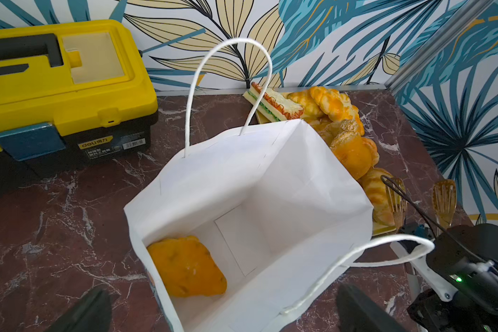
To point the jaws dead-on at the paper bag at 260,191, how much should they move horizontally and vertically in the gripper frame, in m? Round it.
Go 0.06 m to the right and 0.14 m down.
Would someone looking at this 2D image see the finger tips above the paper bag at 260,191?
No.
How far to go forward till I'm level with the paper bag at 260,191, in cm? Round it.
Around 27 cm forward.
